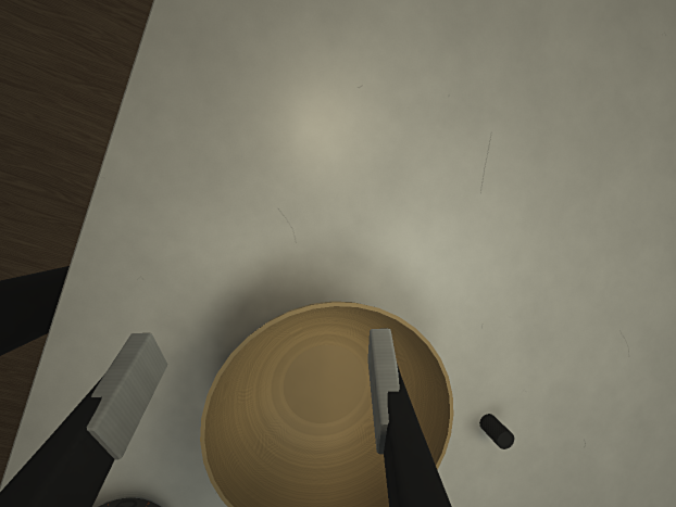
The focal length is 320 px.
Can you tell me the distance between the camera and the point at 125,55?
839 mm

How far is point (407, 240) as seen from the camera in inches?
12.09

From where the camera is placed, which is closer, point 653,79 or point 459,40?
point 459,40

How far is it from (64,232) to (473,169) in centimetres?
101.1

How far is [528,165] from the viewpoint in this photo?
318mm

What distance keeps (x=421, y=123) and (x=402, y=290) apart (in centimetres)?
15.7

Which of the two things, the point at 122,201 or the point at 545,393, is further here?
the point at 545,393

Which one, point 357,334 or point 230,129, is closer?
point 230,129

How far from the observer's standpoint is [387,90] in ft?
0.95

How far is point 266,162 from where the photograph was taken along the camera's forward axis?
0.28m

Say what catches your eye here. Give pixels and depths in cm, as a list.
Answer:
- bowl [314,413]: 30.7 cm
- cap [497,431]: 31.6 cm

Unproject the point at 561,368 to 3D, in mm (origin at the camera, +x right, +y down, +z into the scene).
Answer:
(243, 125, 349)

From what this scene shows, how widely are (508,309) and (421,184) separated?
159 mm

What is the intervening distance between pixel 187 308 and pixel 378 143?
224mm

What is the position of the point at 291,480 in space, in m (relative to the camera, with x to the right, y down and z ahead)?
(-0.040, 0.197, 0.282)

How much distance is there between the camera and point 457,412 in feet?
1.10

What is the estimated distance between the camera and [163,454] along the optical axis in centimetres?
29.3

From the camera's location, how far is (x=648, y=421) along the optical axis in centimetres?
37.6
